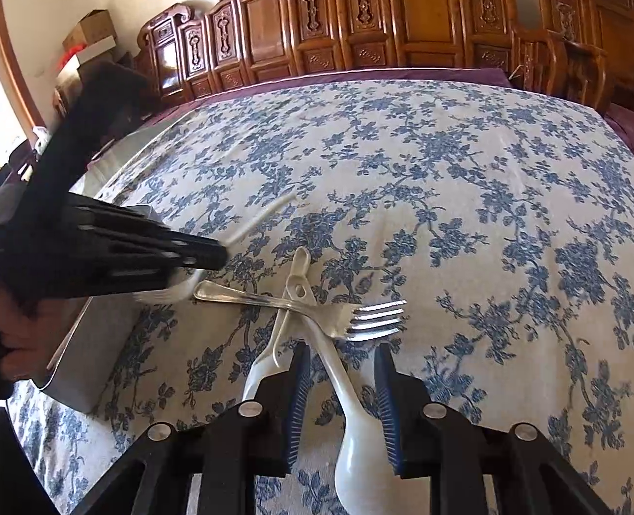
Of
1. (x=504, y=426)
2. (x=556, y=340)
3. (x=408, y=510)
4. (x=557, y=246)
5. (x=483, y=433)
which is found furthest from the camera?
(x=557, y=246)

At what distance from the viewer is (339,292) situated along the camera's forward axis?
21.1 cm

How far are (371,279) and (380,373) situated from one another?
11.3 cm

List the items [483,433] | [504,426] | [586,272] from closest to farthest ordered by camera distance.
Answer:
1. [483,433]
2. [504,426]
3. [586,272]

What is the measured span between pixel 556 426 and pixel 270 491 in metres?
0.17

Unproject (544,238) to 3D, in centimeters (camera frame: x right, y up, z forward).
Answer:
(18.4, 1.9, 19.6)

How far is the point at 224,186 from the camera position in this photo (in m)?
0.36

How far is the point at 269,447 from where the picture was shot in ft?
0.21

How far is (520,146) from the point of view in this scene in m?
0.29

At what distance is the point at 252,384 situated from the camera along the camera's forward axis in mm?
166

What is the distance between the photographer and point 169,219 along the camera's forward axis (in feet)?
1.13

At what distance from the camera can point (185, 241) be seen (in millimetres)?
186

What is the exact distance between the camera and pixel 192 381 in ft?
0.62

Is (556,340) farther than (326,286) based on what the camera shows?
No

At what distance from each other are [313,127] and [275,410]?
412 mm

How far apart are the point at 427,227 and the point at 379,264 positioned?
0.05 meters

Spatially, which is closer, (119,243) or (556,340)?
(119,243)

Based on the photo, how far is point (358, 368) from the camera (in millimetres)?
170

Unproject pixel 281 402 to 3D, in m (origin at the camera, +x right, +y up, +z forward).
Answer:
(-0.011, -0.042, 0.080)

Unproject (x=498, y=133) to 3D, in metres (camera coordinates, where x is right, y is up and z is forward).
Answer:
(0.229, 0.167, 0.317)

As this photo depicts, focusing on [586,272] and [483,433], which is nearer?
[483,433]

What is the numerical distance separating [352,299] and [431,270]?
0.06m

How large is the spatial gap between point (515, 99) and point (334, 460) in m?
0.57
